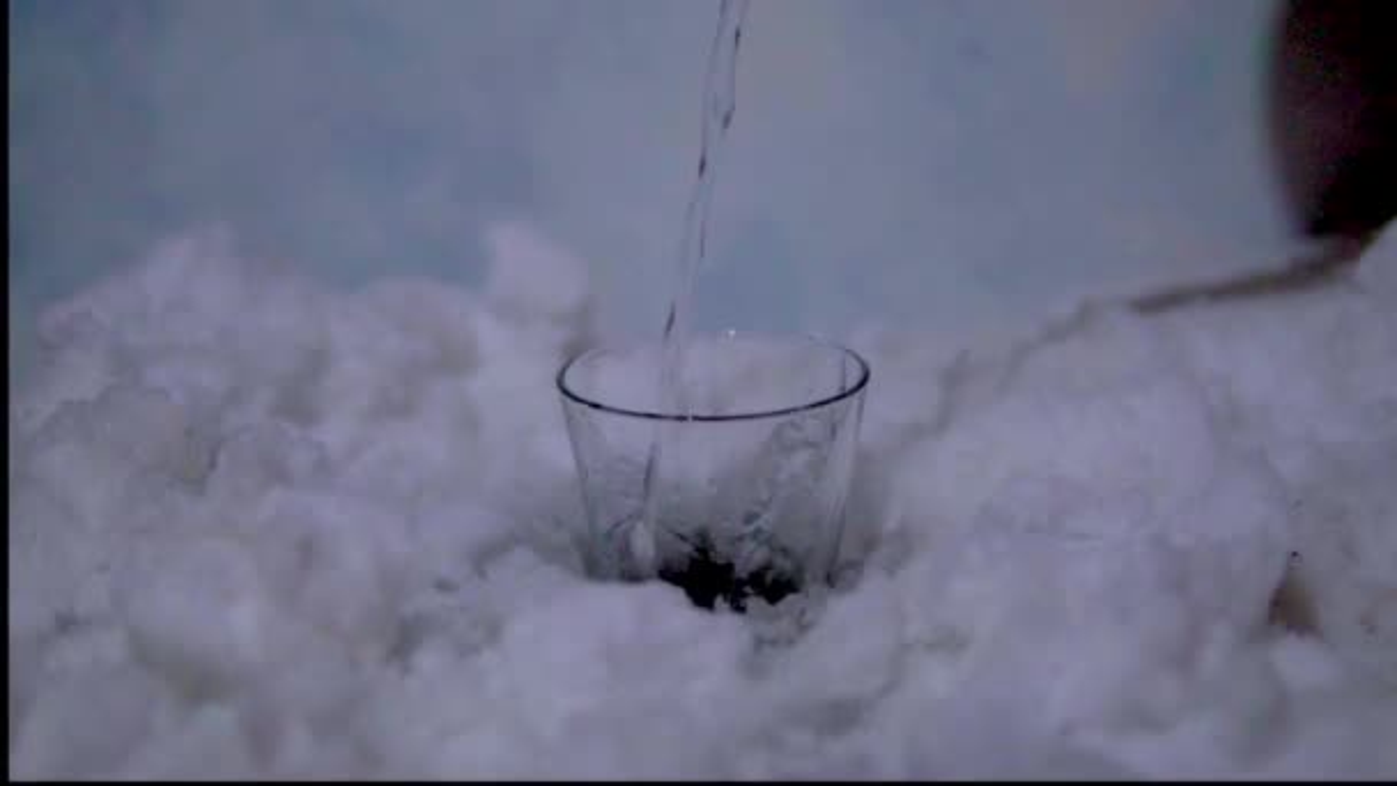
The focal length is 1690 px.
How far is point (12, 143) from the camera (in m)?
0.520
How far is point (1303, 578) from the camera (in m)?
0.432
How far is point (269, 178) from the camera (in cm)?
54.0
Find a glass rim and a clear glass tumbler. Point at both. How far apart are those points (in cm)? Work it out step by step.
Glass rim: at (722, 417), depth: about 40.3 cm
Clear glass tumbler: at (718, 463), depth: about 42.8 cm
Difference across the image: about 1.2 cm
Depth difference = 42.8 - 40.3 = 2.5 cm
Straight-line distance = sqrt(difference across the image^2 + depth difference^2) = sqrt(1.2^2 + 2.5^2) = 2.8 cm
